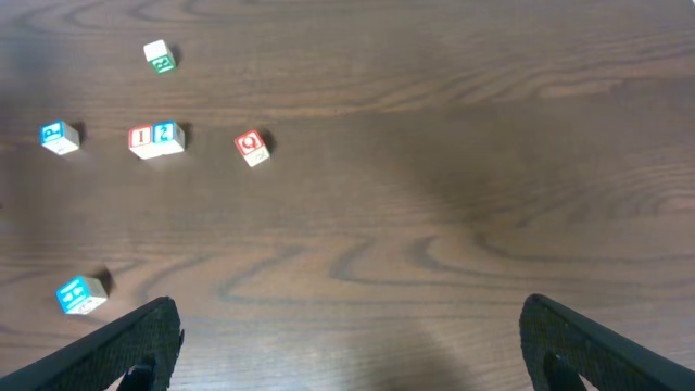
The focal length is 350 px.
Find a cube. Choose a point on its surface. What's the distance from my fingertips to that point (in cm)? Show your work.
Where the fingertips would meet: at (343, 323), depth ~ 9.5 cm
Cube: at (80, 294), depth ~ 38.7 cm
Ahead = object depth - fingertip depth = 38.7 - 9.5 = 29.2 cm
Right of the fingertips ~ -29.2 cm
Down from the fingertips ~ 7.7 cm
Straight-line distance = sqrt(ahead**2 + right**2 + down**2) = sqrt(29.2**2 + (-29.2)**2 + 7.7**2) = 42.0 cm
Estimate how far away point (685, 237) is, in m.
0.403
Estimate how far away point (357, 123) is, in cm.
48.2
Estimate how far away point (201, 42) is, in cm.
55.0
